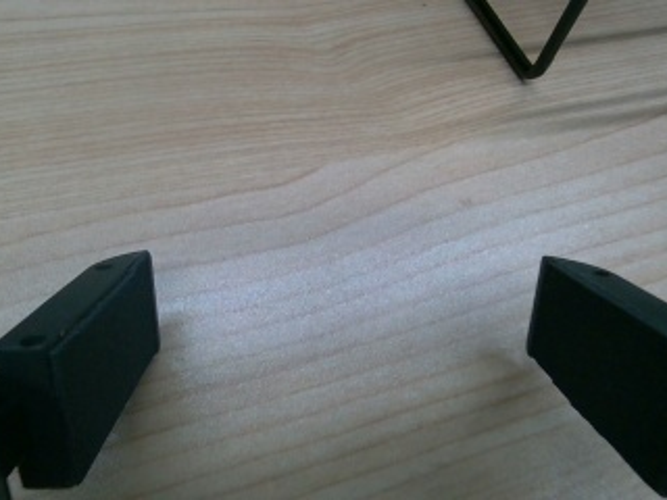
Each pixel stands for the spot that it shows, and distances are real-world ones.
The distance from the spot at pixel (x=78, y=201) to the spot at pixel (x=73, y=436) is 2.9 inches.
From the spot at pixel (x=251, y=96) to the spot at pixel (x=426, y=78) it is 2.3 inches.
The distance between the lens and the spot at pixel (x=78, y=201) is 4.5 inches.
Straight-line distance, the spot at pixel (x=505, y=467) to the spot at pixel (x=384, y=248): 2.2 inches.
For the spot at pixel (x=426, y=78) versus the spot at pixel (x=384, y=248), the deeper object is the spot at pixel (x=426, y=78).
